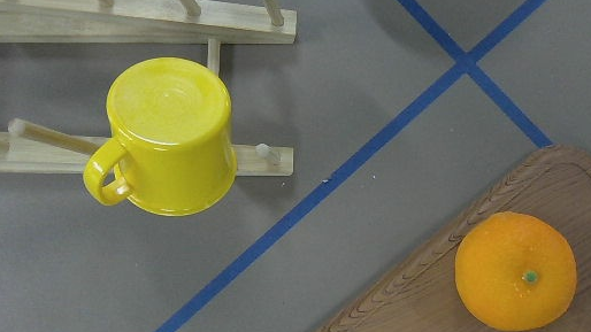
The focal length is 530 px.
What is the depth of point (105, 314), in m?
0.390
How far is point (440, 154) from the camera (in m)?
0.391
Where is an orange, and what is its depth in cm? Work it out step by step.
Location: (514, 263)
Endpoints: (455, 271), (575, 271)
Apparent size = 575 - 455 = 120 px
Actual size ≈ 7.0 cm
Distance from the camera = focal length × actual size / apparent size = 530 × 7.0 / 120 = 30.9 cm
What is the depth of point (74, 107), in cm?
40.4
